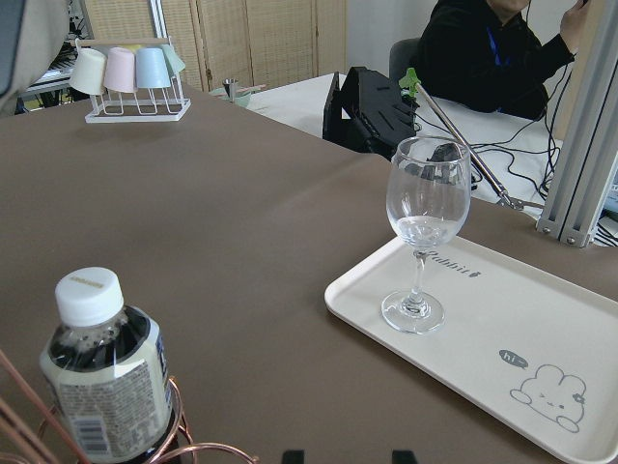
**What distance is the spot at (481, 300) from the camera at?**
516mm

**how far away is the cream plate at (521, 329) from the camera in this shot
Write "missing" for anything that's not in the picture.**
477mm

